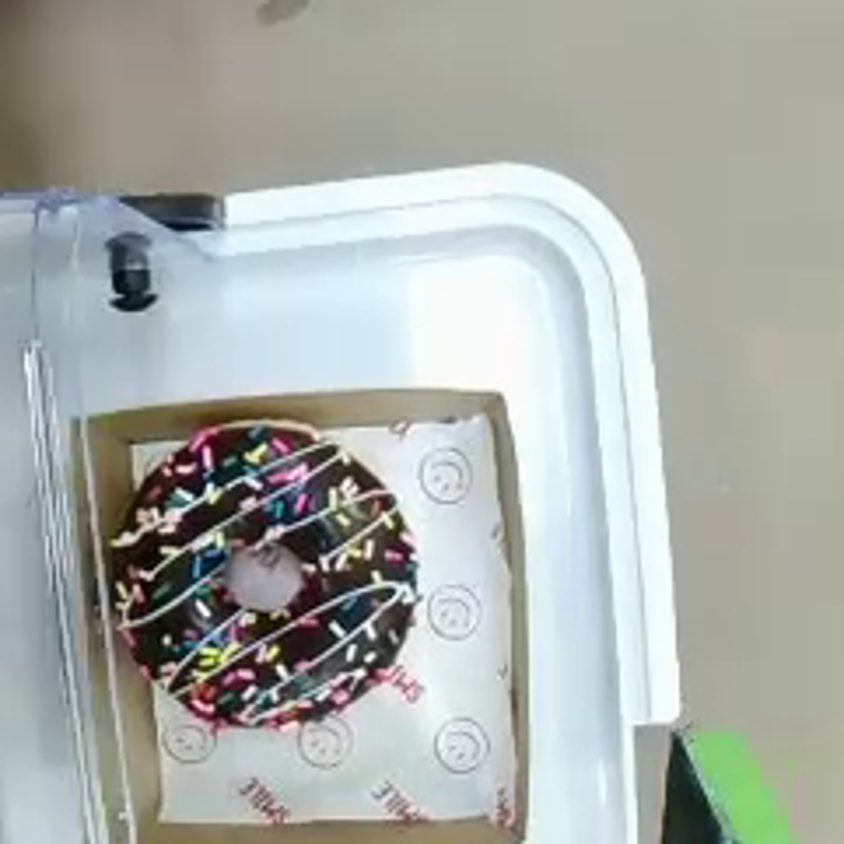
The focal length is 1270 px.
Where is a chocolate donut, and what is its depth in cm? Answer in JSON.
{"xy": [264, 502], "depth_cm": 37.1}
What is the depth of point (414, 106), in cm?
41.0
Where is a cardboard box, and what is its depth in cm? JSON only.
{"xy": [124, 758], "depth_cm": 38.7}
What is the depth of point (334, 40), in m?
0.41
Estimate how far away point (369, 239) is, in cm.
38.7
